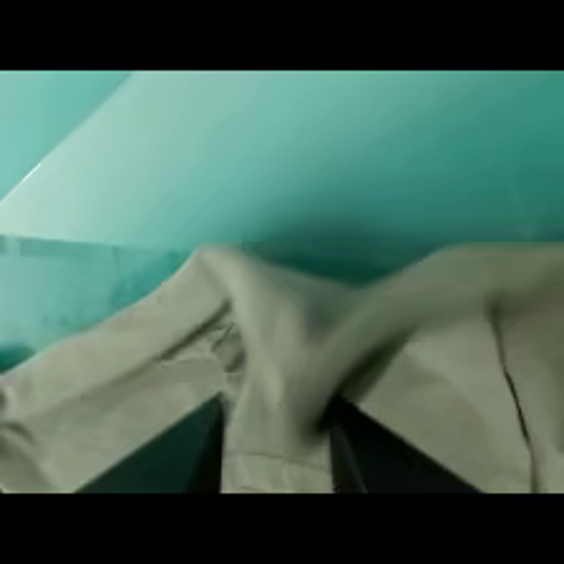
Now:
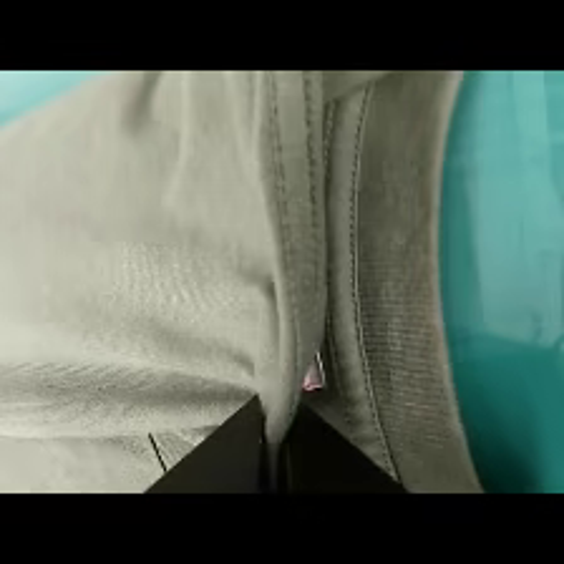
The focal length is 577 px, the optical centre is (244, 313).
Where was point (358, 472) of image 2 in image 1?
on the gripper
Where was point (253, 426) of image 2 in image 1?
on the gripper
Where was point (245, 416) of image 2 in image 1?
on the gripper
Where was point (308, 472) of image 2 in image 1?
on the gripper
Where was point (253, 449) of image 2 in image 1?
on the gripper
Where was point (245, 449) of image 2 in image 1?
on the gripper
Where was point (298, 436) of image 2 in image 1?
on the gripper
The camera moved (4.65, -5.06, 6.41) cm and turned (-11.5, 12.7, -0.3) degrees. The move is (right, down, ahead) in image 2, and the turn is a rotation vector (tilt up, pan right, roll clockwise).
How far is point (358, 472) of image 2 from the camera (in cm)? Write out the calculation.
In image 1: it moves with the camera, so can't triangulate
Depth by eye ≈ 11.2 cm
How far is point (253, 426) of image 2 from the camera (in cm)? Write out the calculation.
In image 1: it moves with the camera, so can't triangulate
Depth by eye ≈ 13.8 cm
